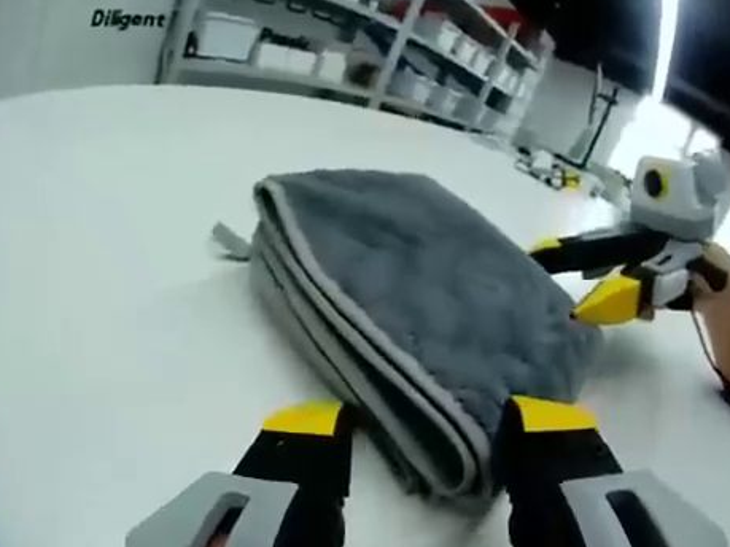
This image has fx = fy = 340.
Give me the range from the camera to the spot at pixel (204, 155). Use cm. about 32.1cm
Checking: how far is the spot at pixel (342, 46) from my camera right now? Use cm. about 218.8cm
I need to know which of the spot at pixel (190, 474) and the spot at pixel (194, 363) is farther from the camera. the spot at pixel (194, 363)
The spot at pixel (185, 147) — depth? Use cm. about 32.5cm
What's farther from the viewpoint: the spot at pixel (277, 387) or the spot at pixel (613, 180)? the spot at pixel (613, 180)
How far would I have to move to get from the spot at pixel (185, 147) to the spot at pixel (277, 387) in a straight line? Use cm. about 31.0cm
